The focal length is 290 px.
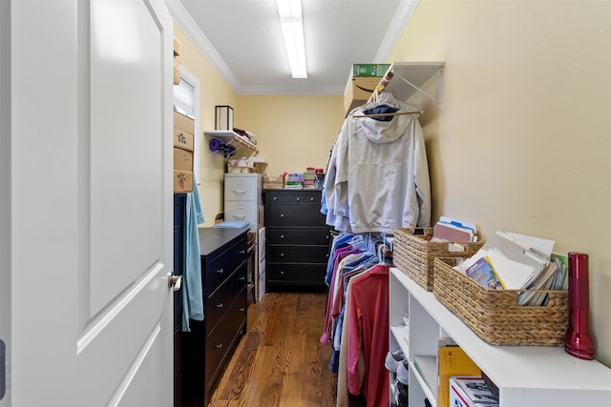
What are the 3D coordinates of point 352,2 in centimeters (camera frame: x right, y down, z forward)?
(36, -154, 225)

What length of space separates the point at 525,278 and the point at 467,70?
1.01 m

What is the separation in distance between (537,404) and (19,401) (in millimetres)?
856

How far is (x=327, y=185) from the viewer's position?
6.43 feet

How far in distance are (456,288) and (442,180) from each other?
0.92 m

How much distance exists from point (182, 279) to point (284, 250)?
2336mm

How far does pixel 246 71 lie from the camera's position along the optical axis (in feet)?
11.8

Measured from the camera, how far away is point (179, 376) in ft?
5.23

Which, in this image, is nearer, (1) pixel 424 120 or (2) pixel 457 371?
(2) pixel 457 371

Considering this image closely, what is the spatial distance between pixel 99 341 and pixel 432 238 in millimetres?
1351

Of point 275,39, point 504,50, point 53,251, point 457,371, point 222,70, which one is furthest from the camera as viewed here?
point 222,70

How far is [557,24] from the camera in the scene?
0.84 meters

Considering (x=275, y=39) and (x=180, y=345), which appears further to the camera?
(x=275, y=39)

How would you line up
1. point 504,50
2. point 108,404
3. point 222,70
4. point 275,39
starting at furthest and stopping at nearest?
point 222,70 → point 275,39 → point 504,50 → point 108,404

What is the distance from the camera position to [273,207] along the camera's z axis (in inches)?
151

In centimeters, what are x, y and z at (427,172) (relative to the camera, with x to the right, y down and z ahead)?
(68, -17, 165)

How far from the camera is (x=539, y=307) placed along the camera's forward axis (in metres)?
0.73

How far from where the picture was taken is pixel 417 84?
1.81 meters

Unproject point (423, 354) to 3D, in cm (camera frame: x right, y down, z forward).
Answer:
(48, 62, 121)

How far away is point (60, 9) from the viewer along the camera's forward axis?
47cm

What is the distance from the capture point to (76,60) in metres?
0.53

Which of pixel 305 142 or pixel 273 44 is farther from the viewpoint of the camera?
pixel 305 142

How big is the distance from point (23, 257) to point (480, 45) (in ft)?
5.17
